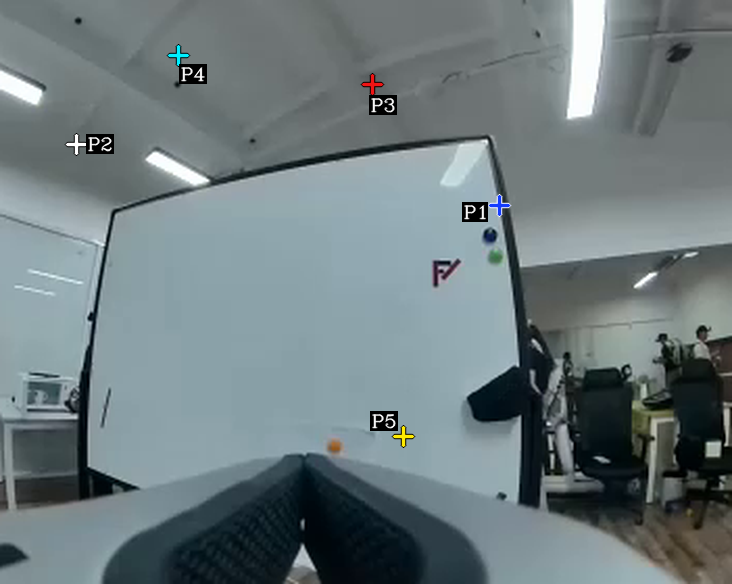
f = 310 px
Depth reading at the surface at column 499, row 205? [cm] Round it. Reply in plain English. The surface at column 499, row 205 lies at roughly 70 centimeters from the camera.
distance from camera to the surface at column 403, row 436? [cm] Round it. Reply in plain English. Measured from the camera, the surface at column 403, row 436 is 62 centimeters away.
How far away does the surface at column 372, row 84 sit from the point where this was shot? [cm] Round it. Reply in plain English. The camera sees the surface at column 372, row 84 at a depth of 302 centimeters.
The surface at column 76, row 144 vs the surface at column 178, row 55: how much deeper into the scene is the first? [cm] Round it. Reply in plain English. Behind the surface at column 178, row 55, at a greater camera distance, sits the surface at column 76, row 144, by 37 centimeters.
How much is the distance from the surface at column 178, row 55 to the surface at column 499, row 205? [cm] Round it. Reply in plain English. From the surface at column 178, row 55 to the surface at column 499, row 205 it is 318 centimeters.
